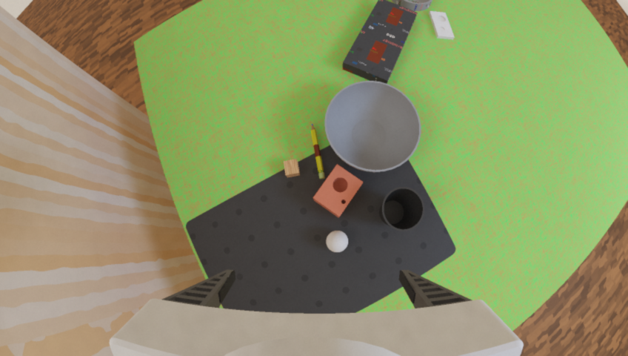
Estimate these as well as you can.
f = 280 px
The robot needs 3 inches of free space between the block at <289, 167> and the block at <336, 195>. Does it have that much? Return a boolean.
False
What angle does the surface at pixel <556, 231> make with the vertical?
90 degrees
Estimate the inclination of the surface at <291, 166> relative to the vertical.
90 degrees
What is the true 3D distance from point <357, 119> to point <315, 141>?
4 inches
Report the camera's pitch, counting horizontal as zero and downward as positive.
79 degrees
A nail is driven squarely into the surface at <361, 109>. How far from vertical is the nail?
39 degrees
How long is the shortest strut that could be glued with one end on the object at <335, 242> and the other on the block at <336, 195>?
1 inch
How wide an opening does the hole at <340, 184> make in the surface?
1 inch
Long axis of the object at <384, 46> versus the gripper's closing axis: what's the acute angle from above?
64 degrees
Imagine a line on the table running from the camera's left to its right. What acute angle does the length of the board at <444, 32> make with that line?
88 degrees
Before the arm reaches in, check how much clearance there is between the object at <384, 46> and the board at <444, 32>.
2 inches
